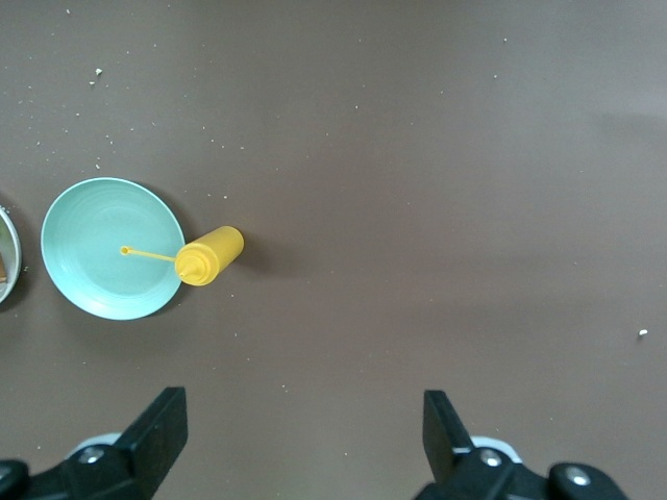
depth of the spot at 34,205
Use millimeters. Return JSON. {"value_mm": 559}
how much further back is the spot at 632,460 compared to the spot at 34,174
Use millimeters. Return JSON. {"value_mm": 88}
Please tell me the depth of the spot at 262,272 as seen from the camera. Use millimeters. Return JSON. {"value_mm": 577}
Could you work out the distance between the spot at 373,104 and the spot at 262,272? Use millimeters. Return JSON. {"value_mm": 276}
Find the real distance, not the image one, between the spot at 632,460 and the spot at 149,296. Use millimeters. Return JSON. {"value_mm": 789}
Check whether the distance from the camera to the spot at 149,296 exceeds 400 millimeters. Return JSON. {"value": true}
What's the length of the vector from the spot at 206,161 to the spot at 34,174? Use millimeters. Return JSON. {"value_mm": 240}
